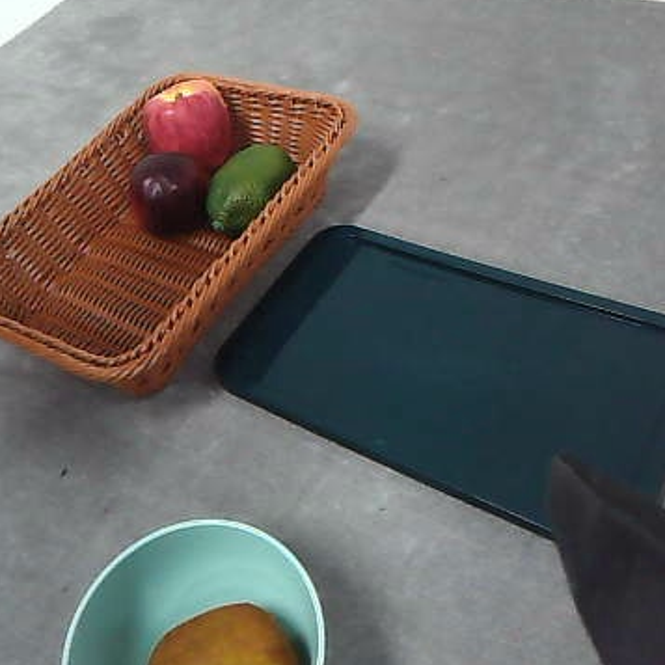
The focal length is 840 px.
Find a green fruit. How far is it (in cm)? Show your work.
Position in the image: (246, 185)
Endpoints: (210, 223), (278, 147)
Apparent size = sqrt((278 - 210)^2 + (223 - 147)^2) = 102 px
True size ≈ 7.5 cm
Depth = focal length * true size / apparent size = 840 * 7.5 / 102 = 61.8 cm
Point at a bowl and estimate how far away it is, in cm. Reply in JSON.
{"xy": [116, 621], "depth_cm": 42.0}
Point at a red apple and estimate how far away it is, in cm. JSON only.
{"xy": [192, 122], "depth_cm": 64.0}
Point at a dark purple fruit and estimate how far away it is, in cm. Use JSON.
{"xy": [168, 189], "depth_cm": 60.4}
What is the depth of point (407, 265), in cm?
57.9
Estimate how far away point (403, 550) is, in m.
0.443
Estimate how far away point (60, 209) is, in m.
0.639
